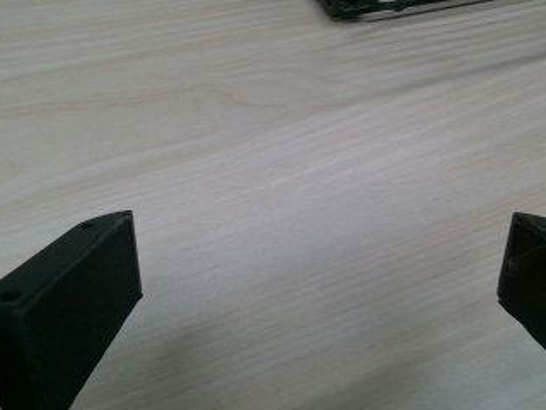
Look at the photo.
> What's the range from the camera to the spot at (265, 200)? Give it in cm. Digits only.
13.7
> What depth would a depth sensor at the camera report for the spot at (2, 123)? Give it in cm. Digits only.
15.2
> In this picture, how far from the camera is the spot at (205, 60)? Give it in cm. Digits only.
17.6
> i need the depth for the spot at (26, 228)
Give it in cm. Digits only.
13.0
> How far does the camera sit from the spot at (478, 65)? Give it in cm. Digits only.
17.9
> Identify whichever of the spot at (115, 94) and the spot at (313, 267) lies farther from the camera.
spot at (115, 94)
